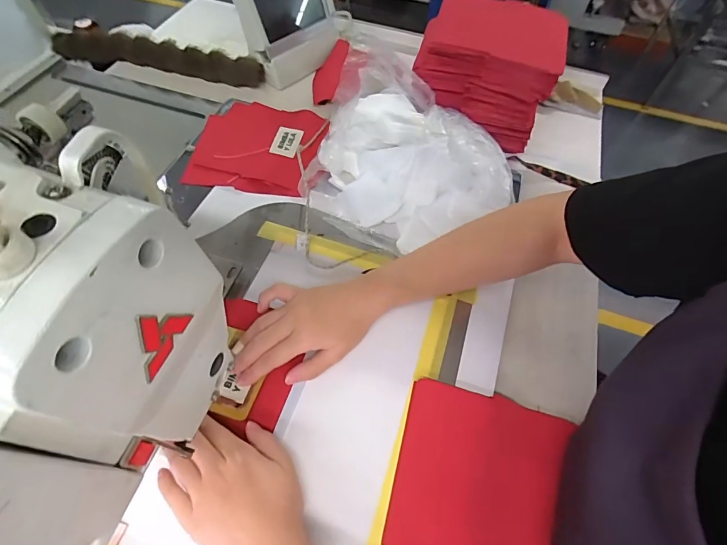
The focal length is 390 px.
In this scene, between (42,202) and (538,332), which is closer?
(42,202)

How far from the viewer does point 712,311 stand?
24.9cm

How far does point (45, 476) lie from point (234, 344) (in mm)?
237

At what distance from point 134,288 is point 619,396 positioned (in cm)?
33.8

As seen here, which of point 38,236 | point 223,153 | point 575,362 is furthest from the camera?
point 223,153

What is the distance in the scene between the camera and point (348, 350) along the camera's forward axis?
38.6 centimetres

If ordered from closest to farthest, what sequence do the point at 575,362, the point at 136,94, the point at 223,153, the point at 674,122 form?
the point at 575,362, the point at 223,153, the point at 136,94, the point at 674,122

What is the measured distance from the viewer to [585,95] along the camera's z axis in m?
0.68

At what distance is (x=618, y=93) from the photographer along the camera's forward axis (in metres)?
2.30

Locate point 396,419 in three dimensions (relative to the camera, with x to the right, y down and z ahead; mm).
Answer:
(32, 140, 375)

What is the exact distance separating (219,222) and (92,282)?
35.1cm

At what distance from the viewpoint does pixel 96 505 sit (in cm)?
19.6

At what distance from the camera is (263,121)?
58.2 cm

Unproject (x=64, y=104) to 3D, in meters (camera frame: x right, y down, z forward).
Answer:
(-0.377, -0.213, 0.497)

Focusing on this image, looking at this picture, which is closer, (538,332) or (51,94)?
(538,332)

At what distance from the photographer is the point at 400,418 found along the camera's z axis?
0.38 metres

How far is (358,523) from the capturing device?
0.33m

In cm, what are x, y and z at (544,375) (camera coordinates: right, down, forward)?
(19.5, 11.1, 42.5)

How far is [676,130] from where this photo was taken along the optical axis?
222.0 cm

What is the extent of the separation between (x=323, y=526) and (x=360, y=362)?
14.0cm

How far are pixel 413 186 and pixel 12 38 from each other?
79.3cm

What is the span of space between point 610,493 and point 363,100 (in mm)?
487

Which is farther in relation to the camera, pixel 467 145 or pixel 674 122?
pixel 674 122
